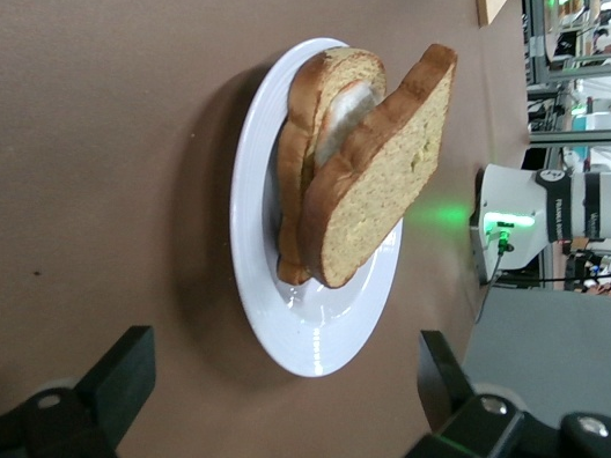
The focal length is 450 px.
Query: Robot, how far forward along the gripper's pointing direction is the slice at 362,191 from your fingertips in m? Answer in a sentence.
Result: Counting only the direction the gripper points, the slice at 362,191 is ahead of the jaw tips by 0.088 metres.
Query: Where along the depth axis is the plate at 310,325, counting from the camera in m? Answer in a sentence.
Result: The plate at 310,325 has a depth from the camera of 0.289 metres.
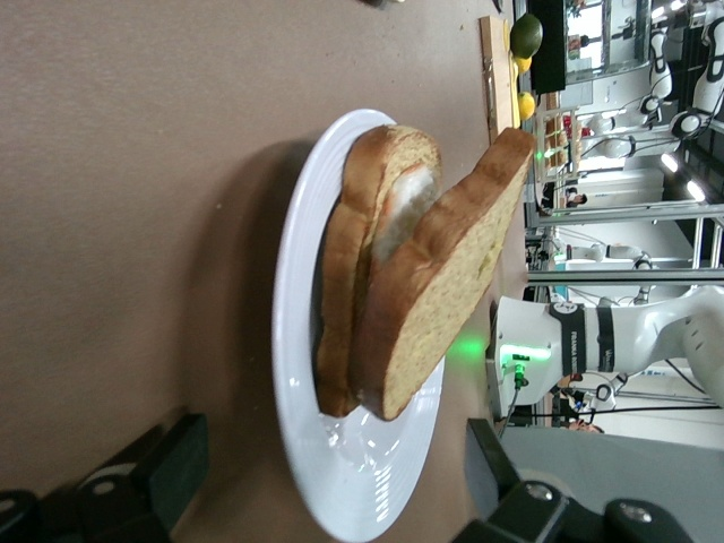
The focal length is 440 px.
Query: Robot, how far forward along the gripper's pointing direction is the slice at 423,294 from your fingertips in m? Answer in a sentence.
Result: Counting only the direction the gripper points, the slice at 423,294 is ahead of the jaw tips by 0.014 metres.
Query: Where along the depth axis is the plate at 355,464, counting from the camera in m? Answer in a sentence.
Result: The plate has a depth from the camera of 0.220 metres.
